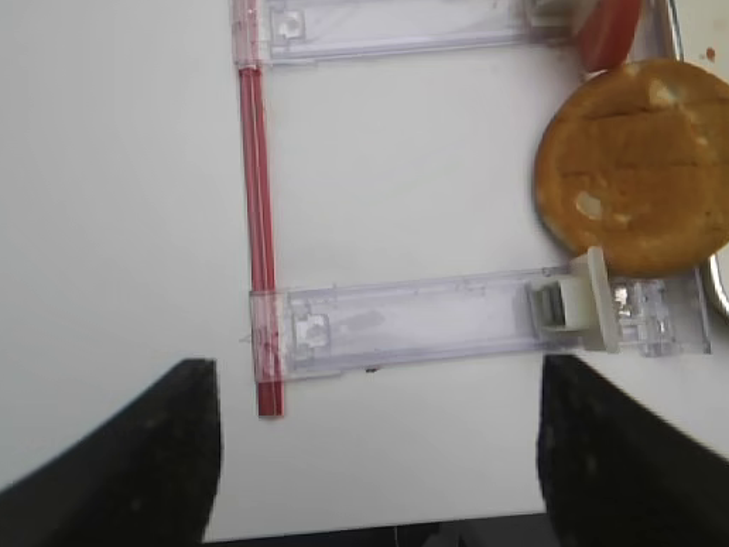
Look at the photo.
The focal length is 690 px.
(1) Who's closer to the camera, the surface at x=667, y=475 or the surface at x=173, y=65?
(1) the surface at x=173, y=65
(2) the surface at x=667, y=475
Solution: 2
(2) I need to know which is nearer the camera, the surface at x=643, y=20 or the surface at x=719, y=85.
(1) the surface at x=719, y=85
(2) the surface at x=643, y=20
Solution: 1
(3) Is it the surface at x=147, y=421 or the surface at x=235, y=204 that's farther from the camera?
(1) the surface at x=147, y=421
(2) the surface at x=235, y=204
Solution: 2
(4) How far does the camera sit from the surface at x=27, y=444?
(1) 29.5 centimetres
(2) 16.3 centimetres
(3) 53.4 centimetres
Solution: 1
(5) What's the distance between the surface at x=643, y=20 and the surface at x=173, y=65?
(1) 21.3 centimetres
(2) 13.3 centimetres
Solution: 1
